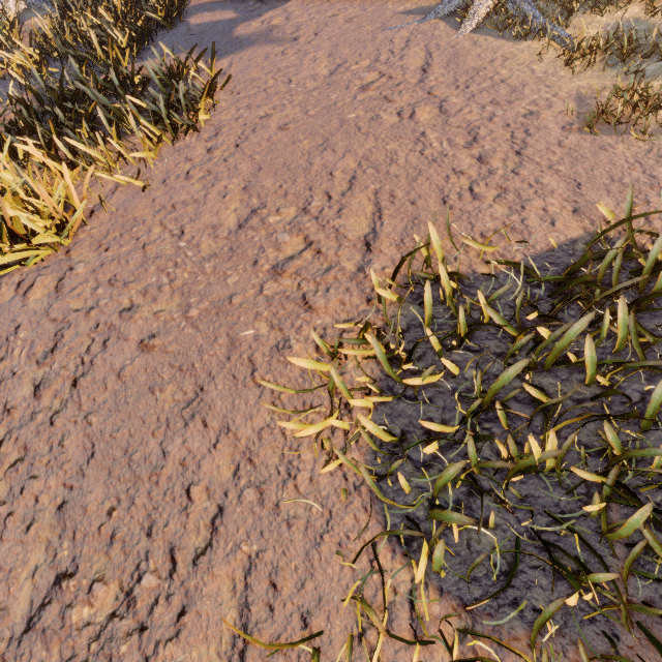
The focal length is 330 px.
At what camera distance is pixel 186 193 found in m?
5.85

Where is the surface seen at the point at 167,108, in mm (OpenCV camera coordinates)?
(-3365, -4575, 6793)

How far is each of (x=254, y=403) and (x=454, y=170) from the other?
15.1 ft

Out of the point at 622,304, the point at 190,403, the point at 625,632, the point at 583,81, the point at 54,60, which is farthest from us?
the point at 54,60

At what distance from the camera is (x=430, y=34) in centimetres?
771

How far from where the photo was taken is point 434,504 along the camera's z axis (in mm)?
2881

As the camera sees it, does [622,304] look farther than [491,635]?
Yes

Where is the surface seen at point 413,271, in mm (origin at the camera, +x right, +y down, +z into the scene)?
(997, -721, 4012)

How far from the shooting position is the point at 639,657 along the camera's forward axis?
230 centimetres

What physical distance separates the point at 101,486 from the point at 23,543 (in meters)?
0.98

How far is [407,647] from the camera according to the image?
2.52 m

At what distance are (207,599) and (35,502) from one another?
2389mm

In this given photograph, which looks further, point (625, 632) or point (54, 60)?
point (54, 60)

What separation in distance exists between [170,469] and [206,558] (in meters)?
0.95

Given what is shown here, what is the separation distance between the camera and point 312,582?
9.17ft

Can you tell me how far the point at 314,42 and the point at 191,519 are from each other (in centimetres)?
1073

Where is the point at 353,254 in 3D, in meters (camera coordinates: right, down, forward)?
(0.31, -1.06, 4.60)

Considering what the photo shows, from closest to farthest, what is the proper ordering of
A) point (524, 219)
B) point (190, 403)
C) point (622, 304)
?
point (622, 304) → point (190, 403) → point (524, 219)

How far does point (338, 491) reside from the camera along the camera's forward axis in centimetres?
311

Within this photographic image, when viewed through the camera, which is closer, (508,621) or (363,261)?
(508,621)

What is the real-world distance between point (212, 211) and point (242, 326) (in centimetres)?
246

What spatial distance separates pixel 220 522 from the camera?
3.14 metres

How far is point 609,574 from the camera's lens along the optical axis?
2.21 meters
